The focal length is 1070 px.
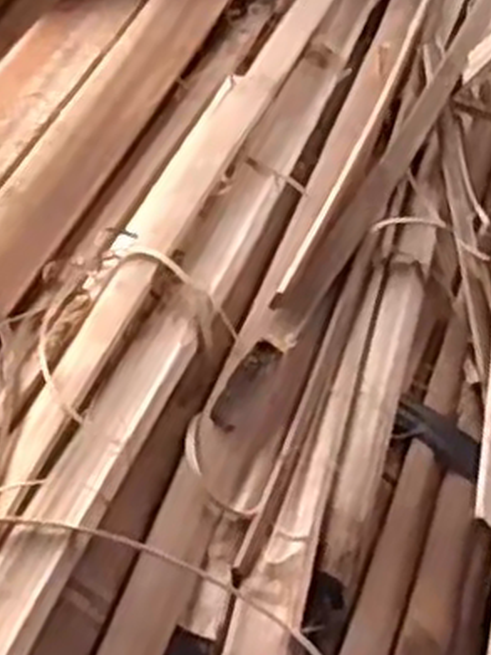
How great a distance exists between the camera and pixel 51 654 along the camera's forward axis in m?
0.521

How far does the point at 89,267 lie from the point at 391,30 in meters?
0.326

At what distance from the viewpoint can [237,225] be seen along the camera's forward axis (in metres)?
0.669

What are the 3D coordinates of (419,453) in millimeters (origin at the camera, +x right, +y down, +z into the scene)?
(105, 74, 662)

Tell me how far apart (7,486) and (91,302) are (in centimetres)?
11.7

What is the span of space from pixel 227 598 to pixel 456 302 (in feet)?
0.873

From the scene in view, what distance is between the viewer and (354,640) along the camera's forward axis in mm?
592

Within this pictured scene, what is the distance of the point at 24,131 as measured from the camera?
66.3 centimetres

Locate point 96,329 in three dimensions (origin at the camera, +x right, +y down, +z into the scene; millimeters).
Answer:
(-82, 0, 590)

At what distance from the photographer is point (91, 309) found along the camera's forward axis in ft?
1.972

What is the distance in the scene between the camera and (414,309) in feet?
2.264

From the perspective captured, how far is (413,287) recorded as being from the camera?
2.289ft

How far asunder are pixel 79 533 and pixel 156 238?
0.593 feet

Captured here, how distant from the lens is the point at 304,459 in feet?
1.995

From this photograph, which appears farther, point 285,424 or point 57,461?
point 285,424

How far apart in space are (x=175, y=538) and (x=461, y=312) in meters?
0.260

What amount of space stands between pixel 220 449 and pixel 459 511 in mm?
159

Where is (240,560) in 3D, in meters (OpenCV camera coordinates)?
(-0.003, 0.119, 0.576)

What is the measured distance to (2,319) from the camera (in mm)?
596

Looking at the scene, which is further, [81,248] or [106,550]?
[81,248]
